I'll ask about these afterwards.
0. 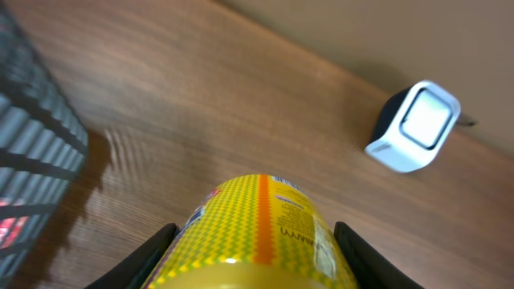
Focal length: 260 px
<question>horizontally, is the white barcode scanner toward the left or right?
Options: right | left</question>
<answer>right</answer>
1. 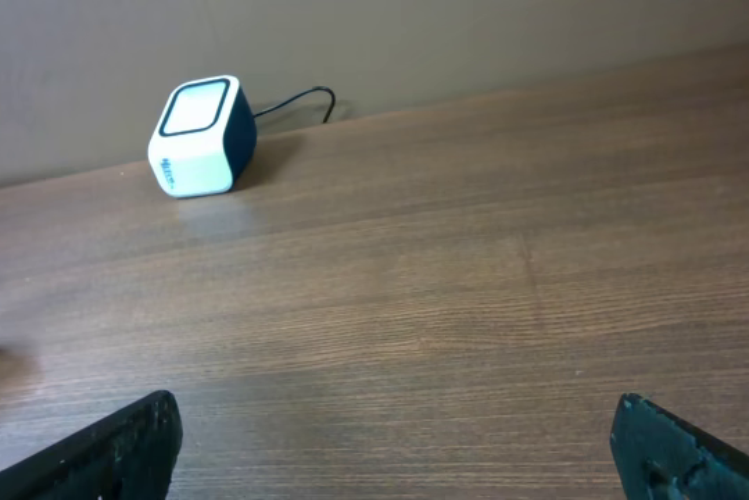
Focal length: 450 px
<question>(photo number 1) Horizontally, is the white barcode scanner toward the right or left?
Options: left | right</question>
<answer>left</answer>
